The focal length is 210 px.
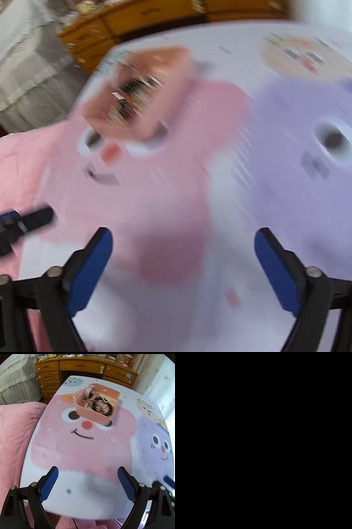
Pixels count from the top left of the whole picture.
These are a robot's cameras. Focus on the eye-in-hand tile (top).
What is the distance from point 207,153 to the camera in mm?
244

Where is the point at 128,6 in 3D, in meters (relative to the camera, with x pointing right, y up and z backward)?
(-0.228, 0.769, -0.665)

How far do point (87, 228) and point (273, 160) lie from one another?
25.3cm

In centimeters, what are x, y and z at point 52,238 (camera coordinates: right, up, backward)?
(-19.8, -9.9, -27.2)

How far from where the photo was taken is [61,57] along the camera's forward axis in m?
0.982

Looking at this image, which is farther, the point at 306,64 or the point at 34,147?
the point at 34,147

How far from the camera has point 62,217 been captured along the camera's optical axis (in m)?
0.282

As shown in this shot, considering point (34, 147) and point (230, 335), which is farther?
point (34, 147)

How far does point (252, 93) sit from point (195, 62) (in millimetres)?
137

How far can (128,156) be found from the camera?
0.931 ft

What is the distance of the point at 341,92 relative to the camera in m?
0.212

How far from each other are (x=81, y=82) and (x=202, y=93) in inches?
48.52

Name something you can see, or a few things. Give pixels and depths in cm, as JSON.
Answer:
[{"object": "box", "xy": [138, 94], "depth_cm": 30.8}]

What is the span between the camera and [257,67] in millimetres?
283

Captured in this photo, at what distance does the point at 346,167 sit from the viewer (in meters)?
0.174

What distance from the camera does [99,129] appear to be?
11.36 inches

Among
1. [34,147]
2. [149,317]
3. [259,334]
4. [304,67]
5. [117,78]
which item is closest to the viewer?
[259,334]

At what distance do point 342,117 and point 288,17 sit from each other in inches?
28.64
